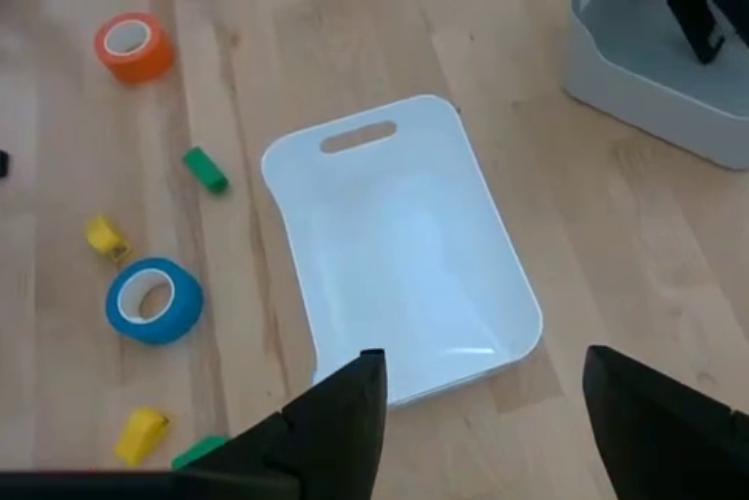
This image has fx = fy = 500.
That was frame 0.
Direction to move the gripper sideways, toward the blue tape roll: left.
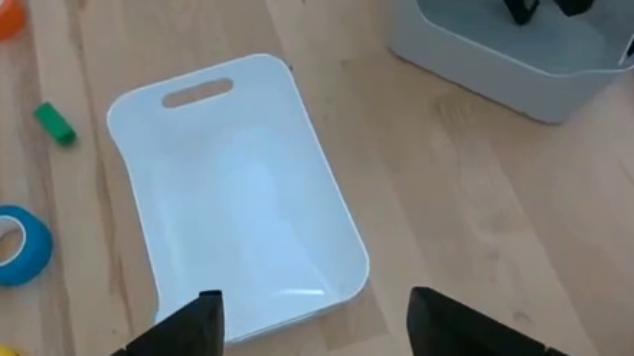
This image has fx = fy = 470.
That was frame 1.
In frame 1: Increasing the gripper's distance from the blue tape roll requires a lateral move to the right.
